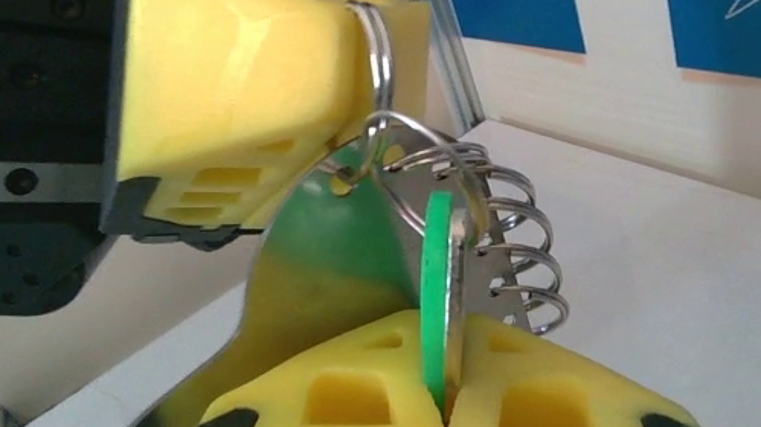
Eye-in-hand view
How far is the green-headed key @ 438,260 from where the fingertips are, in mm? Number only. -> 31
